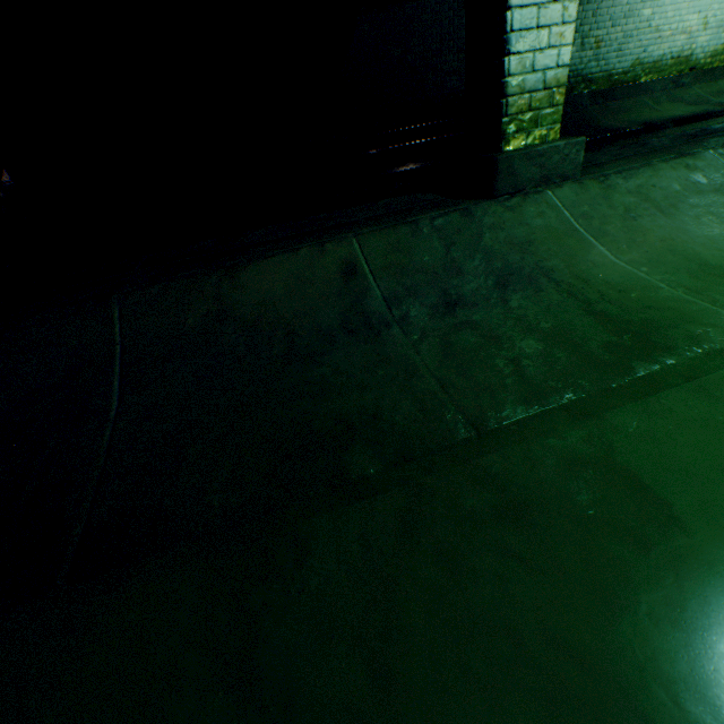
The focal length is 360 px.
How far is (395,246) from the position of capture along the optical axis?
199 cm

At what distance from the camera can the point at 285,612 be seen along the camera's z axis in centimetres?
95

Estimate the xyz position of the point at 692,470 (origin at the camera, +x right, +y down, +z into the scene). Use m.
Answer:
(1.00, 0.33, 1.10)

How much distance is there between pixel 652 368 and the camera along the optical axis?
1.31 meters

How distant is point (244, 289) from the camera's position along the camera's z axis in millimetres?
1847

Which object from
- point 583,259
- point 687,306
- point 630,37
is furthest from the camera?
point 630,37

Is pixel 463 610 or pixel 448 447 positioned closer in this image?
pixel 463 610

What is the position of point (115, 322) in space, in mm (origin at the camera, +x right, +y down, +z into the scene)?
(-1186, -188, 1745)

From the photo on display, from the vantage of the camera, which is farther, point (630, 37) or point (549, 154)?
point (630, 37)

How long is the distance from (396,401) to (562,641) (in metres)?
0.79

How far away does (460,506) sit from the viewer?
3.67ft

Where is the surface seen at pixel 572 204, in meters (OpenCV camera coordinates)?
(1.26, -0.94, 2.16)

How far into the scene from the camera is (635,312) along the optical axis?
1.58 metres

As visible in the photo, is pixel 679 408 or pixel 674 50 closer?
pixel 679 408

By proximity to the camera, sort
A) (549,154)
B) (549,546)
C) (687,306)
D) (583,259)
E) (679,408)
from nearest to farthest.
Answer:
1. (549,546)
2. (679,408)
3. (687,306)
4. (583,259)
5. (549,154)

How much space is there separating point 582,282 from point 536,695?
5.51 ft

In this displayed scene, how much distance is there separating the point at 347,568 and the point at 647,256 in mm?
2114

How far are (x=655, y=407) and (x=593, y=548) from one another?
0.66 meters

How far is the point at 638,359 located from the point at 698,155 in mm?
2069

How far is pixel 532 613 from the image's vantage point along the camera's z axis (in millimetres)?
863

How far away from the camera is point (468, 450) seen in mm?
1212

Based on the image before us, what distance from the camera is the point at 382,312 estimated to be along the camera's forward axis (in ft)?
5.76

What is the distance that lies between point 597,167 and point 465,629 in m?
2.94
